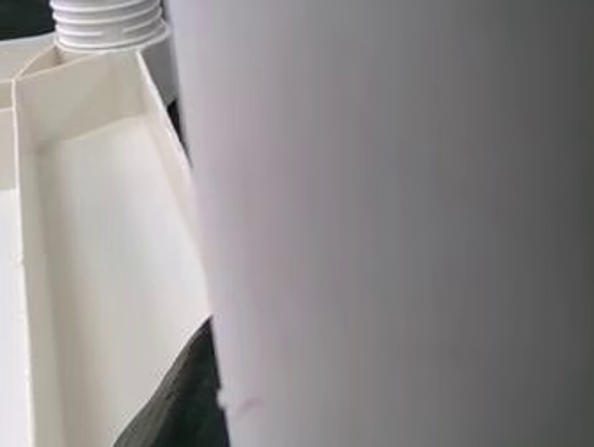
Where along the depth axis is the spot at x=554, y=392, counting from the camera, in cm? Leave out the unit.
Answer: 5.0
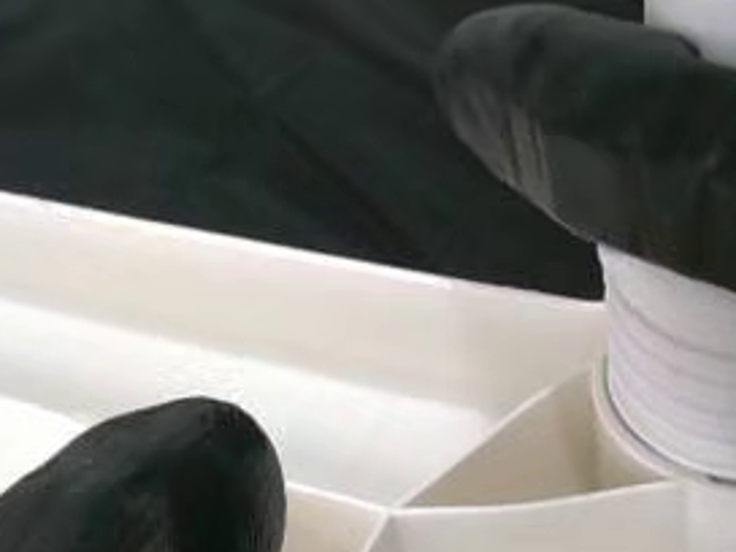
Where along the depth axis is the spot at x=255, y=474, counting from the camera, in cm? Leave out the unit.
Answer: 9.4
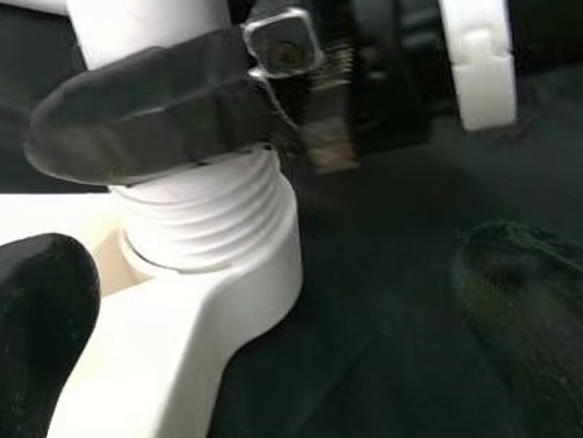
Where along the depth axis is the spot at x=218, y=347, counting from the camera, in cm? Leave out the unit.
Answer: 19.7
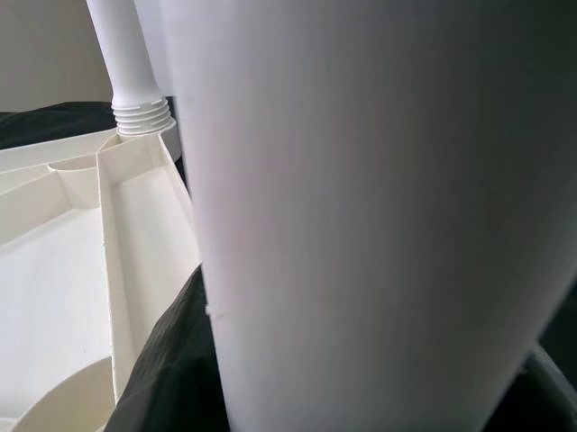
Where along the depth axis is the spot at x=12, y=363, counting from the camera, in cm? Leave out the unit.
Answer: 18.5
